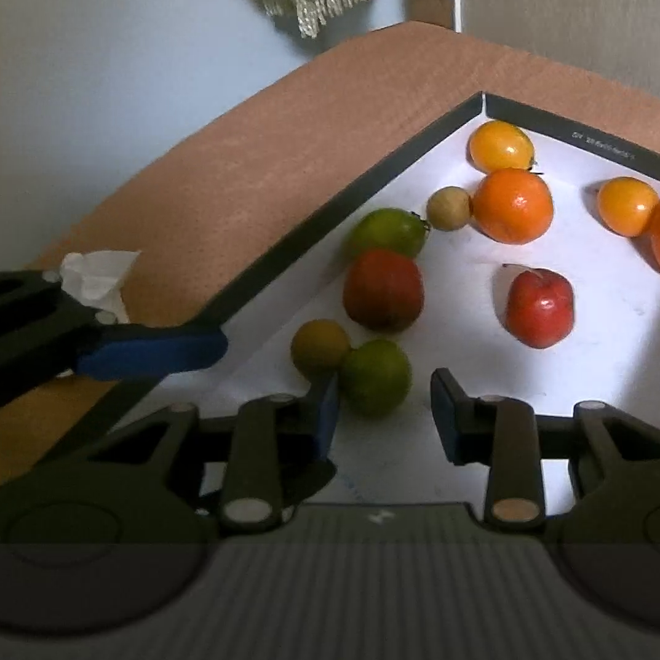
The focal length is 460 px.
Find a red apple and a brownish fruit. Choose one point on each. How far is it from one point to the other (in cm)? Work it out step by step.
Red apple: pixel (539, 308), depth ≈ 16.9 cm
Brownish fruit: pixel (318, 344), depth ≈ 17.0 cm
Gap in the image plane ≈ 8.5 cm
Depth gap = 17.0 - 16.9 = 0.1 cm
Straight-line distance = √(gap in the image plane² + depth gap²) = √(8.5² + 0.1²) = 8.5 cm
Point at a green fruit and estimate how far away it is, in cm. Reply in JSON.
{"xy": [376, 377], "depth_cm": 14.6}
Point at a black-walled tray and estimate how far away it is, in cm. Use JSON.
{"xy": [314, 233], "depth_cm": 19.9}
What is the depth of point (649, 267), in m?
0.205
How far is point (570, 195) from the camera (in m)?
0.243
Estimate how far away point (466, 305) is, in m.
0.203
